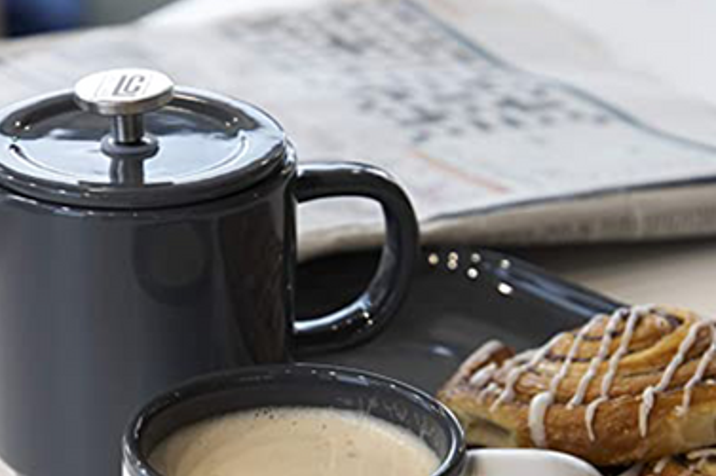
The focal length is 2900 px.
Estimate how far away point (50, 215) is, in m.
0.86
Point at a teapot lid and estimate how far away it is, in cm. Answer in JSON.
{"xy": [130, 145], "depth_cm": 87.9}
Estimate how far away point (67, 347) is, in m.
0.88
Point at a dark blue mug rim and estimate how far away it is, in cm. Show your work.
Location: (291, 399)
Opposite edges: (124, 440), (462, 444)
Apparent size = √((462 − 124)² + (444 − 440)²) = 338 px
Real size ≈ 9.5 cm
Depth = focal length × real size ÷ apparent size = 2900 × 9.5 ÷ 338 = 81.5 cm
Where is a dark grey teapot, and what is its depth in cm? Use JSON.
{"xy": [137, 264], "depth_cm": 86.6}
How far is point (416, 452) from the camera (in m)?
0.83
